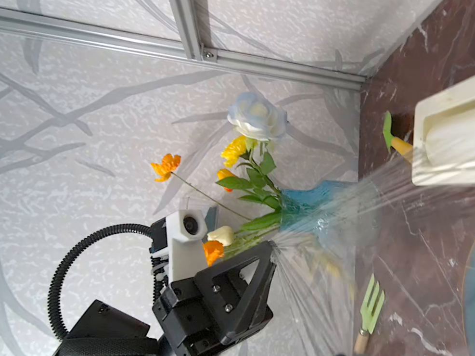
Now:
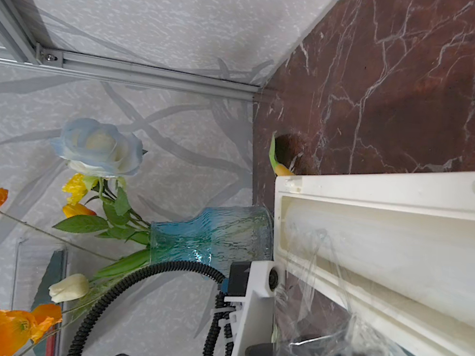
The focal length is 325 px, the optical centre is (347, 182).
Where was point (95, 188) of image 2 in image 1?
[244, 155]
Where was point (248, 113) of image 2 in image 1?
[354, 101]
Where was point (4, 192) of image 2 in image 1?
[178, 158]
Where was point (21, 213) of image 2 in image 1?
[184, 177]
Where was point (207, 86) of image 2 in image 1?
[321, 77]
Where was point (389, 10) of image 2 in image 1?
out of view
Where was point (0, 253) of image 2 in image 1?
[168, 209]
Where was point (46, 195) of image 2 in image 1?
[200, 166]
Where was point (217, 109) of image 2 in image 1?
[329, 98]
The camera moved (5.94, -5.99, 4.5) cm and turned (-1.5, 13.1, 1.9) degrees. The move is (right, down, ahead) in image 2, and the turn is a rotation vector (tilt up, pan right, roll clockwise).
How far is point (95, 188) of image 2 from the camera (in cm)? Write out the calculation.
Same point in image 1: (244, 155)
Lens distortion: small
Corrected for the turn = (244, 155) rotated by (1.5, -13.1, -1.9) degrees = (153, 148)
Disparity in x = 153 - 95 = 58 px
Pixels from centre = 153 - 347 = -194 px
Depth = (focal length × move right - pixels from centre × move ahead) / disparity = (325 × 5.94 - (-194) × 4.5) / 58 = (1930.5 - (-873)) / 58 = 2803.5 / 58 = 48.3 cm
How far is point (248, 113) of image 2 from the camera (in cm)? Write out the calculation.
Same point in image 1: (354, 101)
Lens distortion: small, but non-square pixels can throw off triangulation
Estimated depth ≈ 77.9 cm
